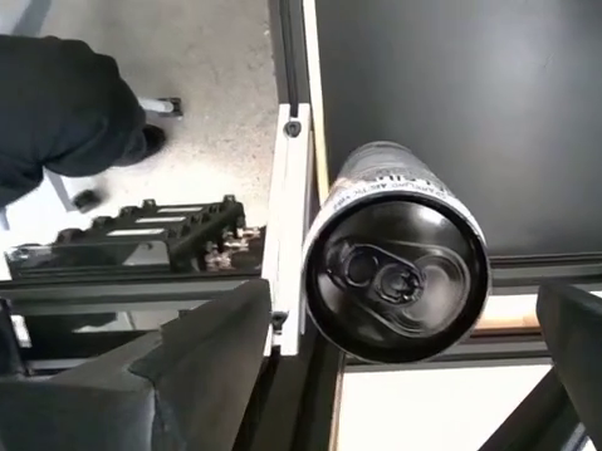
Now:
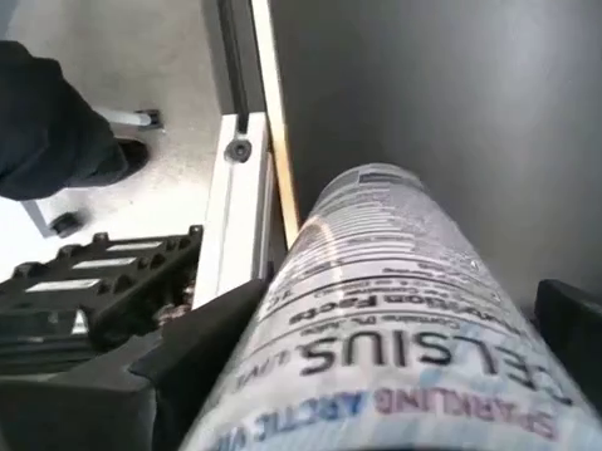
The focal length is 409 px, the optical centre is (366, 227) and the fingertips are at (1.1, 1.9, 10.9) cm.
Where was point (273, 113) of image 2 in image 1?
[315, 102]
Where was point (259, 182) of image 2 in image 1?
[307, 152]
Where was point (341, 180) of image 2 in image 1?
[361, 148]
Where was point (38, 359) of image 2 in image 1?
[130, 277]
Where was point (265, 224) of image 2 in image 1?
[309, 184]
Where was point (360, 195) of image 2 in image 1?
[376, 156]
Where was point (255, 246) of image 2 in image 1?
[305, 200]
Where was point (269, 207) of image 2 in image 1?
[311, 173]
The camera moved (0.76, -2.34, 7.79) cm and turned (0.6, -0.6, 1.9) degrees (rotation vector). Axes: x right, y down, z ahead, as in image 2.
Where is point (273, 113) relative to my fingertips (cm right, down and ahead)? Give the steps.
Same point in image 1: (315, 102)
Lens distortion: small
Corrected for the turn = (315, 102) rotated by (-0.6, 0.6, -1.9) degrees = (315, 109)
Shift in x = 315 - 273 = 42 px
Pixels from centre = 315 - 366 = -51 px
Depth = (focal length * move right - pixels from centre * move ahead) / shift = (409 * 0.76 - (-51) * 7.79) / 42 = (310.84 - (-397.29)) / 42 = 708.13 / 42 = 16.9 cm
Right of the camera = (x - centre x) * depth / focal length = (273 - 366) * 16.9 / 409 = -3.8 cm
Down from the camera = (y - centre y) * depth / focal length = (113 - 227) * 16.9 / 409 = -4.7 cm
Offset = (right, down, depth) - fingertips = (-3.8, -4.7, 16.9) - (1.1, 1.9, 10.9) = (-4.9, -6.6, 6.0) cm
Would closing now pinch that exact spot? no
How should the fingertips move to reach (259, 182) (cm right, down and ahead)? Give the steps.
Same point in image 1: (307, 152)
Lens distortion: small
Corrected for the turn = (307, 152) rotated by (-0.6, 0.6, -1.9) degrees = (309, 158)
Shift in x = 309 - 259 = 50 px
Pixels from centre = 309 - 366 = -57 px
Depth = (focal length * move right - pixels from centre * move ahead) / shift = (409 * 0.76 - (-57) * 7.79) / 50 = (310.84 - (-444.03)) / 50 = 754.87 / 50 = 15.1 cm
Right of the camera = (x - centre x) * depth / focal length = (259 - 366) * 15.1 / 409 = -4.0 cm
Down from the camera = (y - centre y) * depth / focal length = (182 - 227) * 15.1 / 409 = -1.7 cm
Offset = (right, down, depth) - fingertips = (-4.0, -1.7, 15.1) - (1.1, 1.9, 10.9) = (-5.1, -3.6, 4.2) cm
Would closing now pinch that exact spot? no
